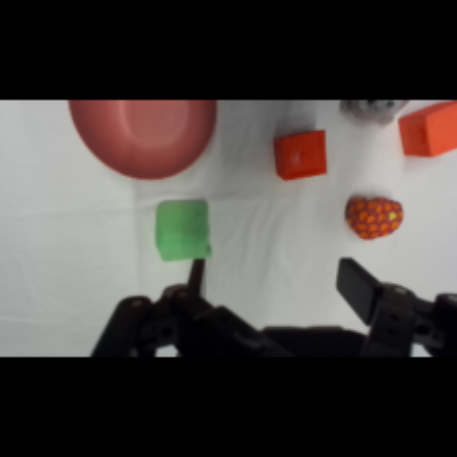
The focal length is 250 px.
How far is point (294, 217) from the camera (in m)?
0.399
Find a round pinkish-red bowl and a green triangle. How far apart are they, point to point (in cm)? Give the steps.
Round pinkish-red bowl: pixel (143, 135), depth ≈ 35.5 cm
Green triangle: pixel (182, 229), depth ≈ 36.1 cm
Difference across the image ≈ 14.6 cm
Depth difference = 36.1 - 35.5 = 0.6 cm
Distance = √(difference across the image² + depth difference²) = √(14.6² + 0.6²) = 14.6 cm
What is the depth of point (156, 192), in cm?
38.3
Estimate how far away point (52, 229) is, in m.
0.400
